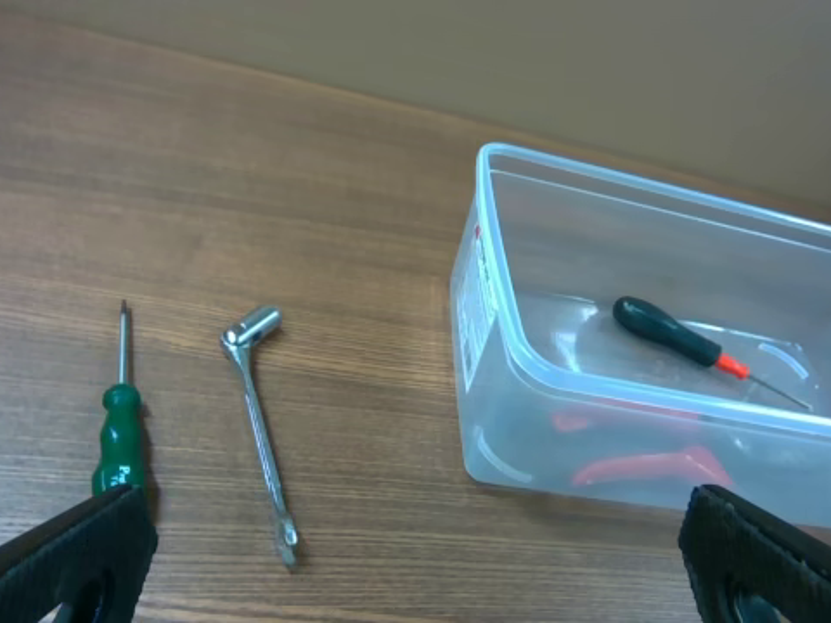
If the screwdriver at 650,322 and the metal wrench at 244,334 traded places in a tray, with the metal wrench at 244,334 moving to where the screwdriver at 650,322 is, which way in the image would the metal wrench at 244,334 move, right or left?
right
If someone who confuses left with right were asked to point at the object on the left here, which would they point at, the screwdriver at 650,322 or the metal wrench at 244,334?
the screwdriver
